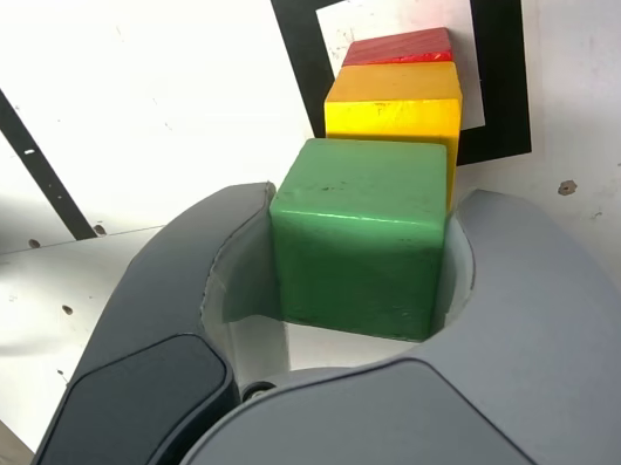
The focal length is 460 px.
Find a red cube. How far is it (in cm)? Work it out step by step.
Pixel: (397, 48)
Edge pixels: (350, 49), (450, 44)
Span in the image = √((450 − 350)² + (49 − 44)²) = 100 px
True span ≈ 4.1 cm
Distance from the camera = focal length × true span ÷ span in the image = 460 × 4.1 ÷ 100 = 18.9 cm
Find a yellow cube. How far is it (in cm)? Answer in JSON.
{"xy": [393, 113], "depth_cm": 13.3}
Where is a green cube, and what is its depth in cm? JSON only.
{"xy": [362, 236], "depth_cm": 10.4}
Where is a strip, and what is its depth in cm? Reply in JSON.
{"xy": [9, 124], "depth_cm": 27.8}
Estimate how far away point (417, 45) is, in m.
0.176
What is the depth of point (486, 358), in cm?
6.1
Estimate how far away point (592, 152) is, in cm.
20.6
